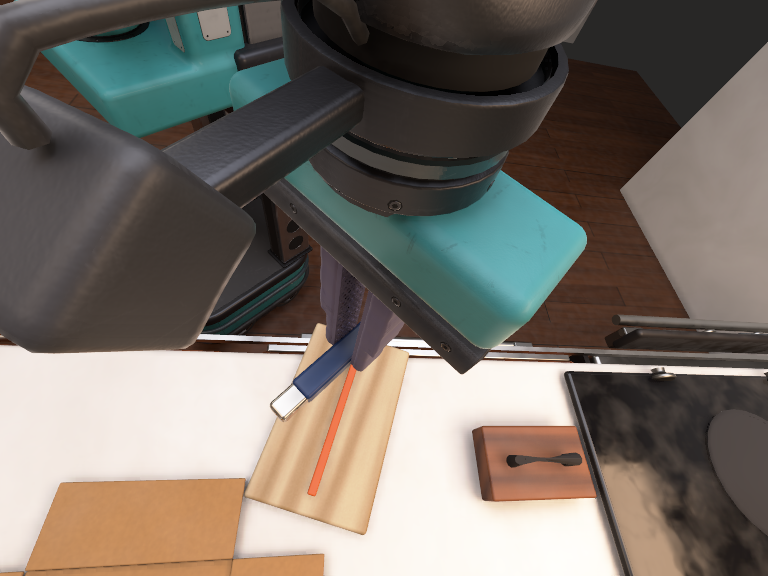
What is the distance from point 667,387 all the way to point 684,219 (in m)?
1.95

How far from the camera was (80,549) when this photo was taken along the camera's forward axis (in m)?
0.32

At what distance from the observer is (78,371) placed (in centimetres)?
40.3

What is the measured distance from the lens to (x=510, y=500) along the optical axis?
37.9cm

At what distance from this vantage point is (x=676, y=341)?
627 mm

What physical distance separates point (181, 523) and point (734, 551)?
2.097 feet

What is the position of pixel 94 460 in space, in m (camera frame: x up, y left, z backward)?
(-0.186, 0.313, -0.362)

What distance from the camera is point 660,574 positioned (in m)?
0.38

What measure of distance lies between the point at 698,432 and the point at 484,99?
64.5 centimetres

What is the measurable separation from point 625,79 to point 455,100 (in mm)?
4515

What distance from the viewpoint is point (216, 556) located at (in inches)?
13.02

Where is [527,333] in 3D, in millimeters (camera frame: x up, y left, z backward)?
(-218, -688, -1603)

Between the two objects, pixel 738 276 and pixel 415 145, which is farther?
pixel 738 276

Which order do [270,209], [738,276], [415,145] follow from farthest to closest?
[738,276], [270,209], [415,145]

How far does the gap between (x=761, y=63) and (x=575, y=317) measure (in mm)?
1465

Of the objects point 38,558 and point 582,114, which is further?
point 582,114

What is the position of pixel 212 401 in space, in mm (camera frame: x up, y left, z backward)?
(-139, 210, -410)

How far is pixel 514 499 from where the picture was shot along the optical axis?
37.9cm

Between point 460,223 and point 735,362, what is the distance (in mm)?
955

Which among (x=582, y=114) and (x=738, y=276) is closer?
(x=738, y=276)

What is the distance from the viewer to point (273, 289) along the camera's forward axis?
1291mm

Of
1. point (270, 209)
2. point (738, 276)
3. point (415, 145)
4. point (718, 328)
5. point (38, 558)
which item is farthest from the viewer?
point (738, 276)

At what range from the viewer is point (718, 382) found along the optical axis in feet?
1.74
